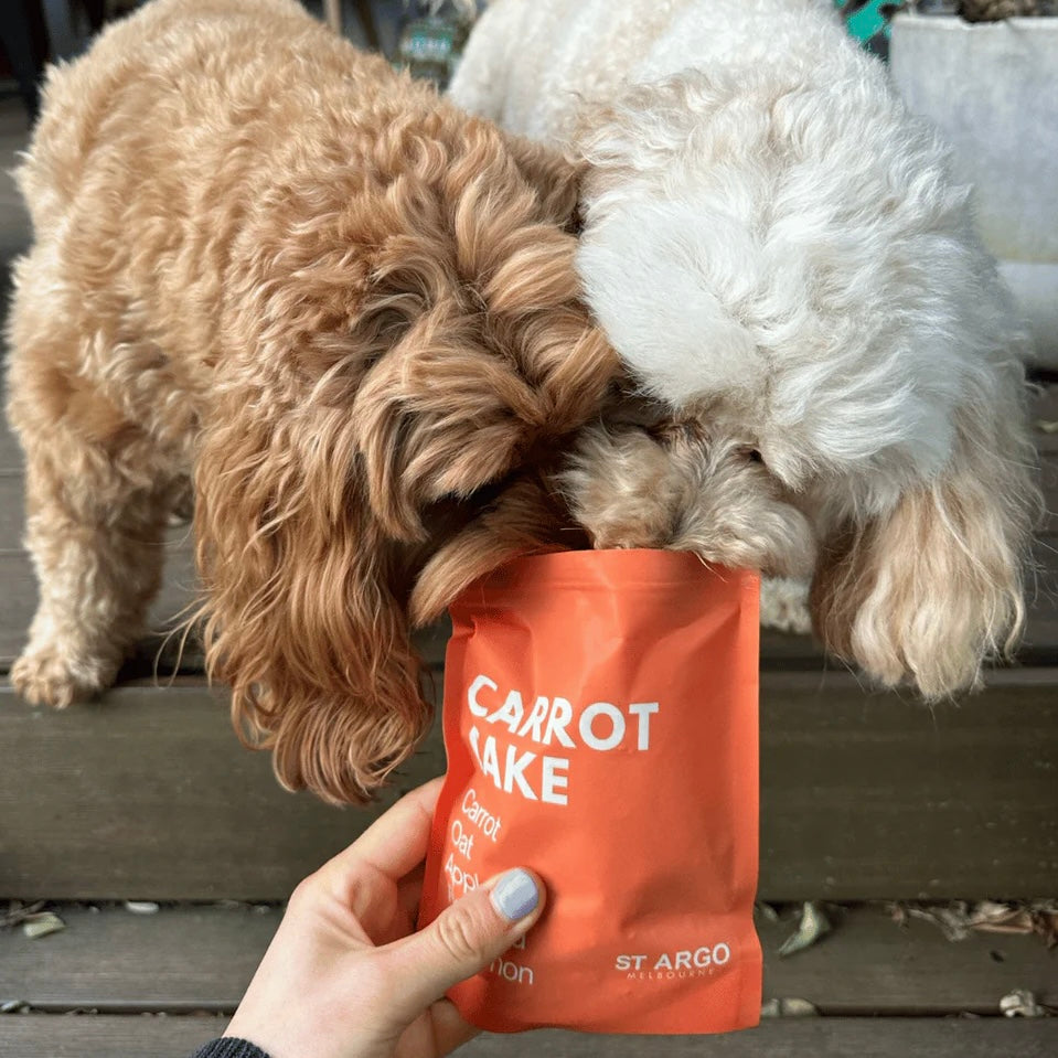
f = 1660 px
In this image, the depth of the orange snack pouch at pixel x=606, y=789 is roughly 62.9 centimeters.
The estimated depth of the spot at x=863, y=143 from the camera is 67.1 centimeters.
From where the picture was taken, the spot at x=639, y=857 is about 63.3 centimeters away.
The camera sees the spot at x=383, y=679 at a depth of 71.5 centimeters.
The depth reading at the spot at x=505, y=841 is 64.7 centimeters.
